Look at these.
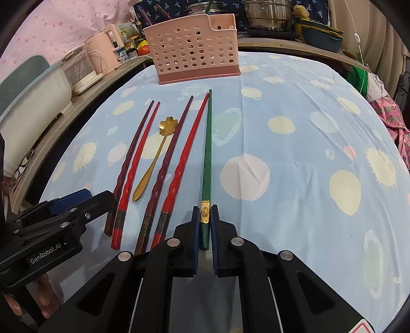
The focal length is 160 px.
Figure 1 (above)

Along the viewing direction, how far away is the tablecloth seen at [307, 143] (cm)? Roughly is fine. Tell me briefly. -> Estimated at 15 cm.
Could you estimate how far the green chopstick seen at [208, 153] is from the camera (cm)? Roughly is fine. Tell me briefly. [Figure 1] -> Roughly 16 cm.
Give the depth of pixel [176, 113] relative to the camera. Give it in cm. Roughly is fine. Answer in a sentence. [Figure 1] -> Pixel [176, 113] sits about 22 cm away.
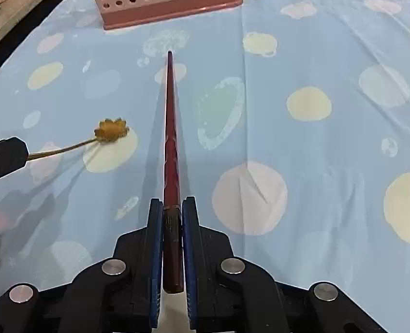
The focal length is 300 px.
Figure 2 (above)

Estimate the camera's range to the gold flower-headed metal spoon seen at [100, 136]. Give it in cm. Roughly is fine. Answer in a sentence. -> It's 23 cm away.
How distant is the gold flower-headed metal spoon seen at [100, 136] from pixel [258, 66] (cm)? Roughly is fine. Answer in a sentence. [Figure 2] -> The distance is about 14 cm.
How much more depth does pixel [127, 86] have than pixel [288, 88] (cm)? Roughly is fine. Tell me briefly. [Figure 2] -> By about 4 cm.
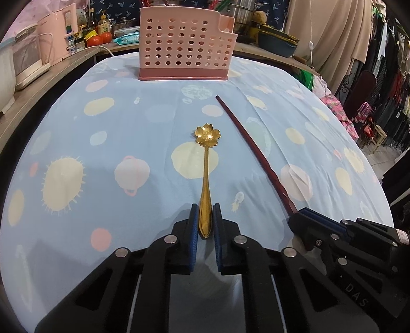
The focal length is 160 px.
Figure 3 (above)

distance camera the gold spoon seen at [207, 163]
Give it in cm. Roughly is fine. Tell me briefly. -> Maybe 16 cm.
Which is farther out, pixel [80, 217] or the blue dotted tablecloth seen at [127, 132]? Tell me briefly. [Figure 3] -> The blue dotted tablecloth seen at [127, 132], by depth.
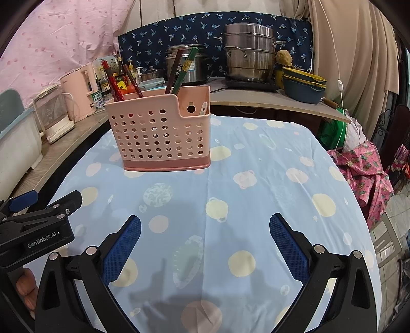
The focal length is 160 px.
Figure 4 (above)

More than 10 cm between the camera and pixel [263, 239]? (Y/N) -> Y.
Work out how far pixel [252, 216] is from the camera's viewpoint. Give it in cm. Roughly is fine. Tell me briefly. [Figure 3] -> Roughly 13 cm from the viewpoint.
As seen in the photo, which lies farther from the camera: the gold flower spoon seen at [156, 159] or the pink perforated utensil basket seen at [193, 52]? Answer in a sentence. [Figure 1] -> It would be the pink perforated utensil basket.
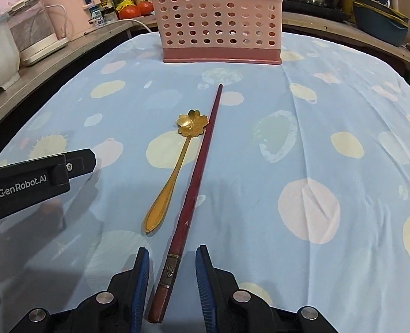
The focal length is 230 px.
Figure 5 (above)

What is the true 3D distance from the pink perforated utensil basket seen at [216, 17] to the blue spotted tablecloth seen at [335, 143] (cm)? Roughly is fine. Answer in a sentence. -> The distance is about 23 cm.
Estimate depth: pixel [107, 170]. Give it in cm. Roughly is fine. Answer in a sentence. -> I'd say 17 cm.
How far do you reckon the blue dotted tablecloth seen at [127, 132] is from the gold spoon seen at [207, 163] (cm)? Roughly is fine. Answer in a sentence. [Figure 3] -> They're about 10 cm apart.
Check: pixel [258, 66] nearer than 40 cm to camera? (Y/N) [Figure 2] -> Y.
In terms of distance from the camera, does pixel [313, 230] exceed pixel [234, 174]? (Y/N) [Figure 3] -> N.
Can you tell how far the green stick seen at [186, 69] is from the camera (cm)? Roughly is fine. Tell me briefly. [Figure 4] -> 19 cm.
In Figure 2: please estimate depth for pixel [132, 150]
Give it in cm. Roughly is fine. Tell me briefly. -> Somewhere near 22 cm.
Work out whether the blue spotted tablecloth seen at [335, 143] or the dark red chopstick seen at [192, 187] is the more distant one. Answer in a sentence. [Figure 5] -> The blue spotted tablecloth sits farther back.
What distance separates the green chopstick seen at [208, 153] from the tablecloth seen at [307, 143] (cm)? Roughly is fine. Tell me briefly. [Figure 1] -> Close to 11 cm.
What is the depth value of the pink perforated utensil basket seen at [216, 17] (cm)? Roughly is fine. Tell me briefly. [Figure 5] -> About 27 cm.
